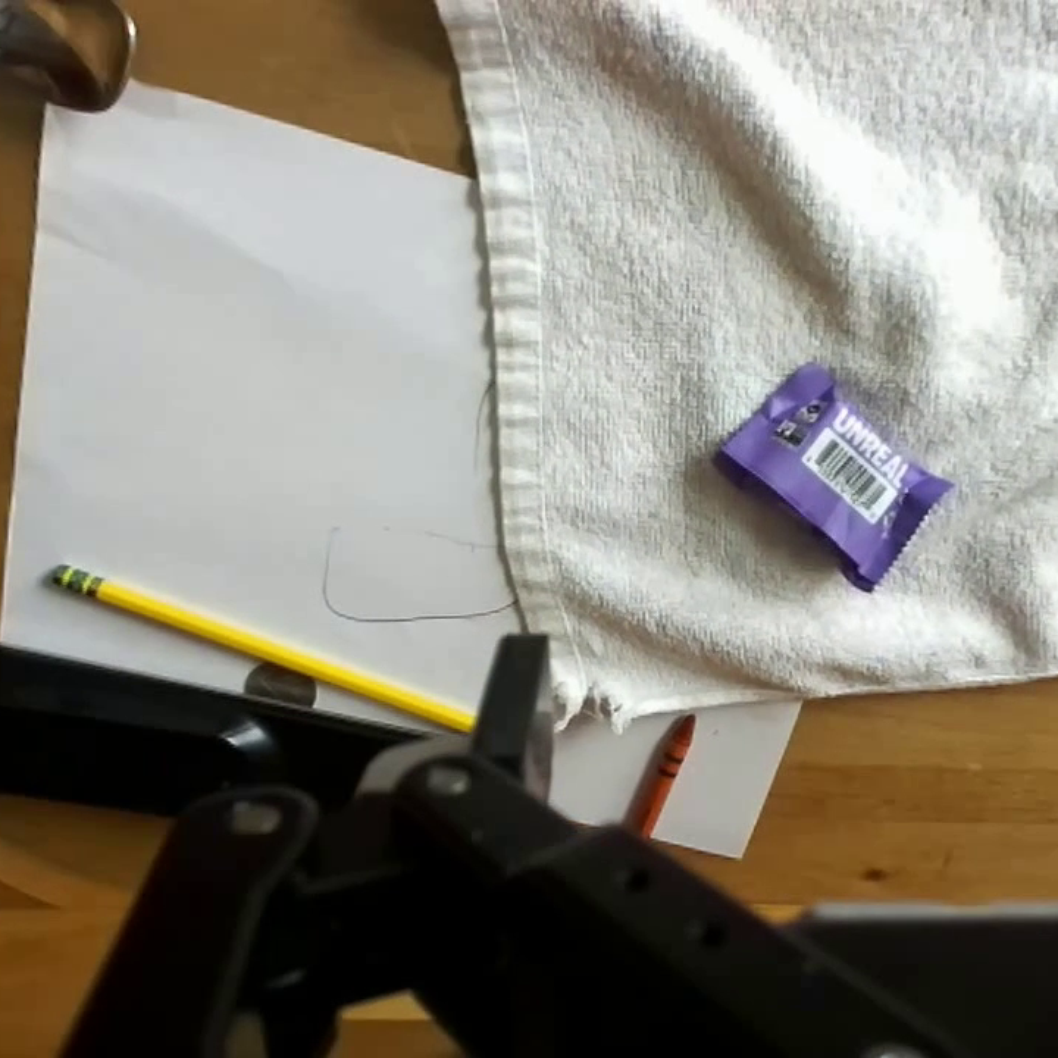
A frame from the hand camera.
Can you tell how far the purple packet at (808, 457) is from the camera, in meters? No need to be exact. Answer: The camera is 0.35 meters from the purple packet at (808, 457).
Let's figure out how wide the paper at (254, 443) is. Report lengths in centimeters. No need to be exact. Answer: Close to 15 centimeters.
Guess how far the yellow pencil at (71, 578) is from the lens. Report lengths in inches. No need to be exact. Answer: 14 inches or so.
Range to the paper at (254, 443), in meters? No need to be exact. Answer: Roughly 0.35 meters.
